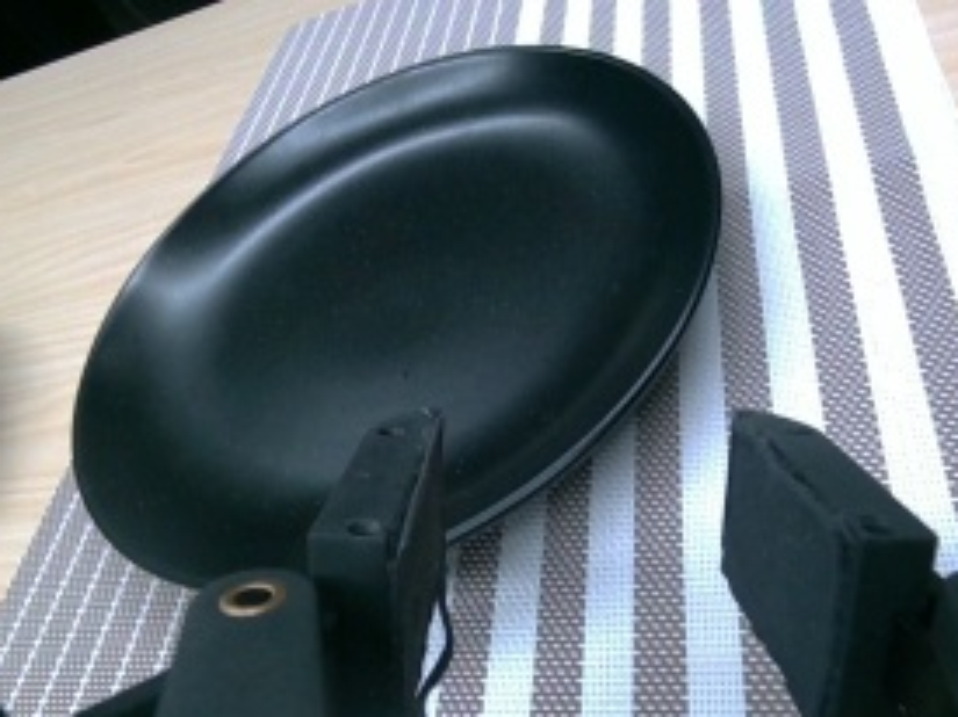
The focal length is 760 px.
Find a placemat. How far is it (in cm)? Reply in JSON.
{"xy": [611, 708], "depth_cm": 16.0}
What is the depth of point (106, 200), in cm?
38.9
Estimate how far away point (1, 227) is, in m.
0.42
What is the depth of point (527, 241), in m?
0.25
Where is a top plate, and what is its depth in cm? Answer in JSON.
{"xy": [444, 255], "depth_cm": 25.6}
